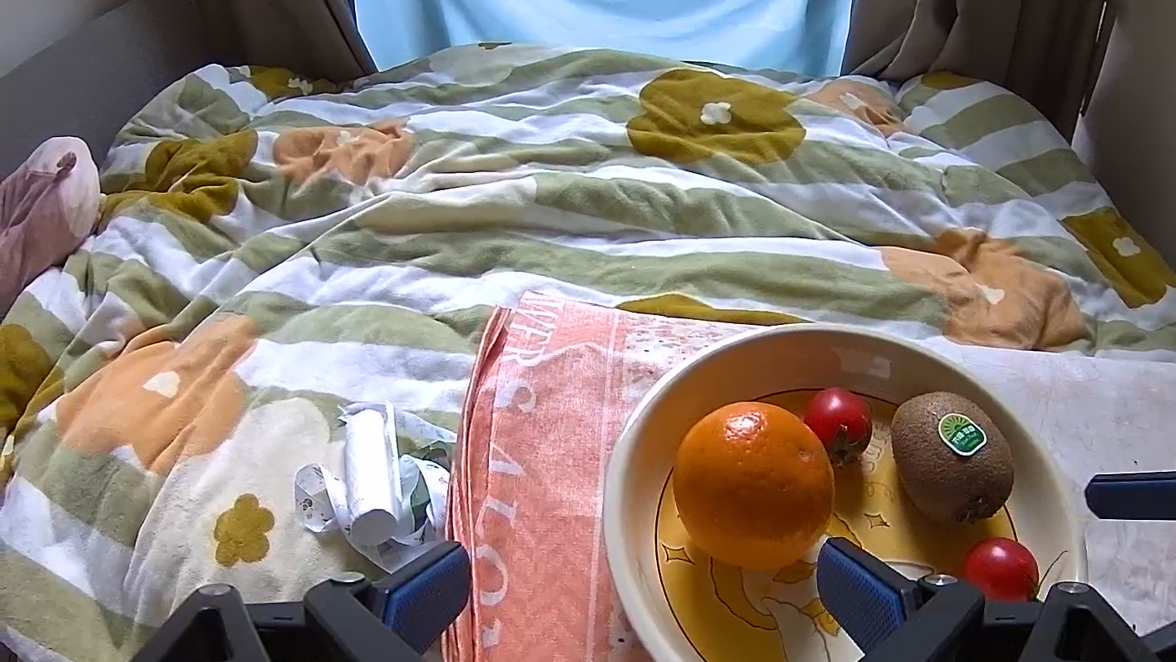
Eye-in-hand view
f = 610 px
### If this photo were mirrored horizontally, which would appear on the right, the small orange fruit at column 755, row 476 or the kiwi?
The small orange fruit

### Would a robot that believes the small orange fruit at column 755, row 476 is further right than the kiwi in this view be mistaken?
Yes

